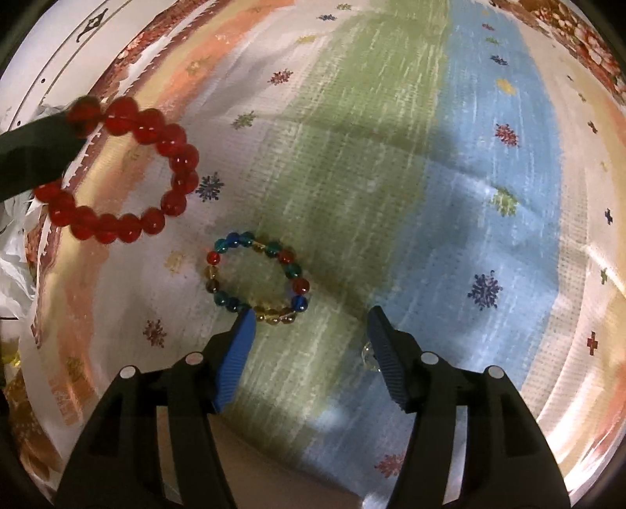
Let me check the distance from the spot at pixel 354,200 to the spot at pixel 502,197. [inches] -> Roughly 3.8 inches.
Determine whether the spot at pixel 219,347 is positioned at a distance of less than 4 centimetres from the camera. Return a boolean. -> False
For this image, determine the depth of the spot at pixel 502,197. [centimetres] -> Approximately 11.3 centimetres.
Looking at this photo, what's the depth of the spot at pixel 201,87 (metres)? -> About 0.185 metres from the camera.
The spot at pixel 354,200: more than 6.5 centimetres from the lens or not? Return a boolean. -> True
